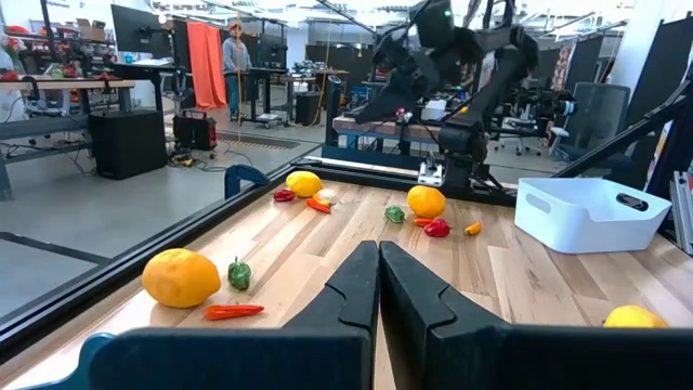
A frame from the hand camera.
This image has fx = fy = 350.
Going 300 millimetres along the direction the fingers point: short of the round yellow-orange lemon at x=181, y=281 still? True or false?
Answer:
False
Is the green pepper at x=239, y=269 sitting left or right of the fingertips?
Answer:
Left
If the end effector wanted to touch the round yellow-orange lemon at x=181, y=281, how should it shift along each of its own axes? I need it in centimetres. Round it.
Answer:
17 centimetres to the left, 14 centimetres down, 19 centimetres forward
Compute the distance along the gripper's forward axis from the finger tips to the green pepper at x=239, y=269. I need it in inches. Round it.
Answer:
10 inches
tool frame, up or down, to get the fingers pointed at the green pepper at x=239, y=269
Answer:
Down
